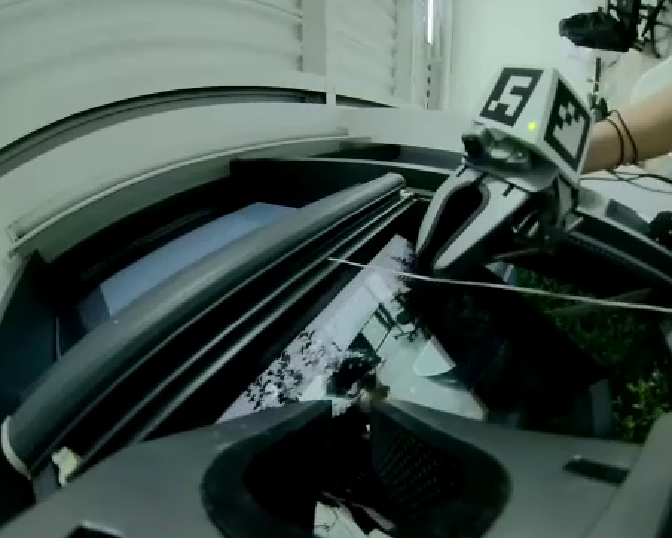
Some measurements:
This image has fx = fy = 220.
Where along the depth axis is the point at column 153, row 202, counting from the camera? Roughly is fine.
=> The point at column 153, row 202 is at a depth of 0.65m.
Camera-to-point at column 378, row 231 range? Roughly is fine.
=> The photo places the point at column 378, row 231 at a depth of 0.35m.
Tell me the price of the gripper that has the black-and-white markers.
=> Can't tell from the photo.
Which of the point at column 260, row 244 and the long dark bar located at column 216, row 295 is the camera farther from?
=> Looking at the point at column 260, row 244 and the long dark bar located at column 216, row 295, the one further back is the point at column 260, row 244.
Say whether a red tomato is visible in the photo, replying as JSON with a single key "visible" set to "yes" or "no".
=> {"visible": "no"}
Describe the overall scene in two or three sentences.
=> A gripper with black-and-white square markers on a white block reaches in from the right, near a person's forearm, over a dark piece of equipment with long bars. A glossy reflective surface below mirrors part of the surroundings, and a thin pale cord stretches across the view. Pale walls fill the background, and some green foliage shows at the lower right.
